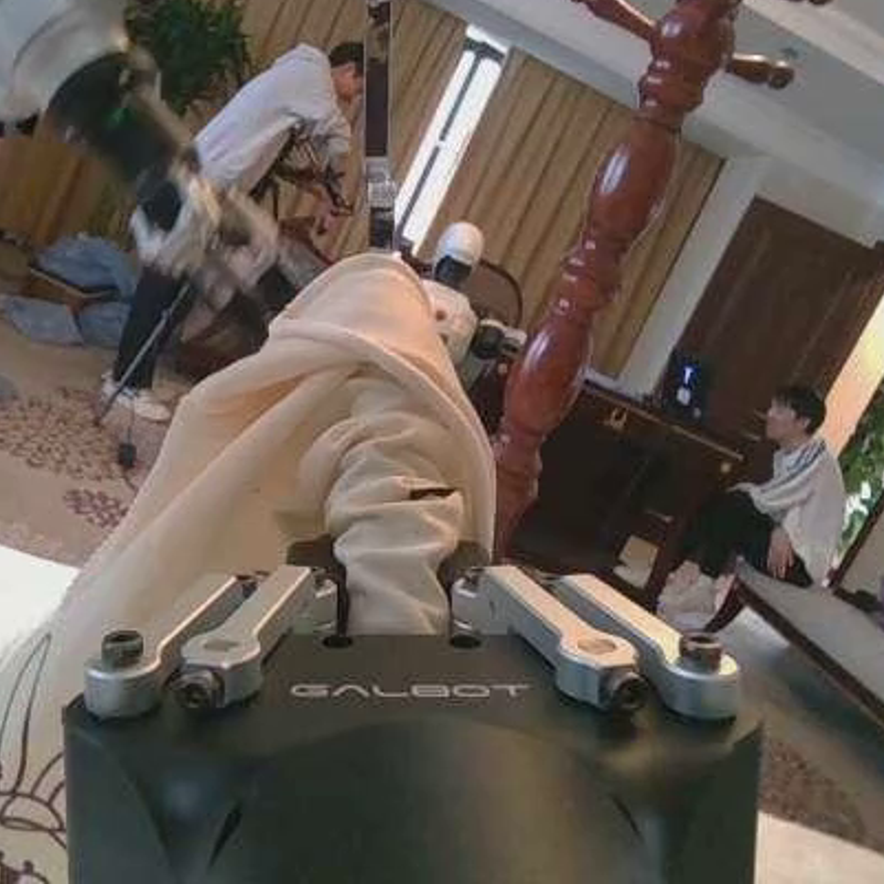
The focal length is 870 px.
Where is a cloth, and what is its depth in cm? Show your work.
Location: (805, 497)
Endpoints: (774, 457), (841, 534)
Apparent size = √((841 - 774)² + (534 - 457)²) = 102 px
Real size ≈ 42.0 cm
Distance from the camera = focal length · real size / apparent size = 870 · 42.0 / 102 = 358.2 cm
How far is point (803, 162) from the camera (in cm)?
471.7
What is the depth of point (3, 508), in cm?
219.8
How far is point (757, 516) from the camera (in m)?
3.585
